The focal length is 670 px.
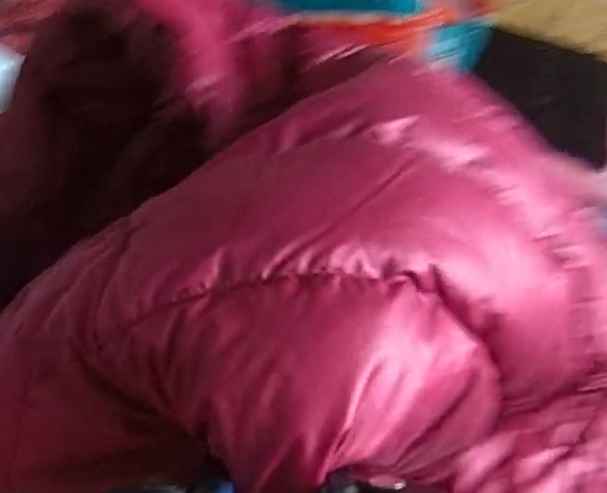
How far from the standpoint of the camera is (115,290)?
0.157 m

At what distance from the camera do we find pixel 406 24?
3.887 ft

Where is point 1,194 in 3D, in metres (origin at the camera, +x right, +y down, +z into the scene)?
(-0.171, -0.031, 0.351)

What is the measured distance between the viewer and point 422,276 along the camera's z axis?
0.495ft

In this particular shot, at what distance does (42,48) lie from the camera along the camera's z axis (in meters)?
0.316

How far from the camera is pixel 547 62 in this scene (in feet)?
4.468

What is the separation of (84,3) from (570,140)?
47.18 inches

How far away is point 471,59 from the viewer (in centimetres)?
138.4

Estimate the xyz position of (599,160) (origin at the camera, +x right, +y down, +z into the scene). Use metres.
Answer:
(0.606, -0.184, 1.270)

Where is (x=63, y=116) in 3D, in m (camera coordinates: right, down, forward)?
(-0.125, -0.069, 0.330)

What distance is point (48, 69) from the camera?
320 mm

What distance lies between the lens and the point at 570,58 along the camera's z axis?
4.480 ft

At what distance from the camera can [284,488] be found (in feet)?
0.415
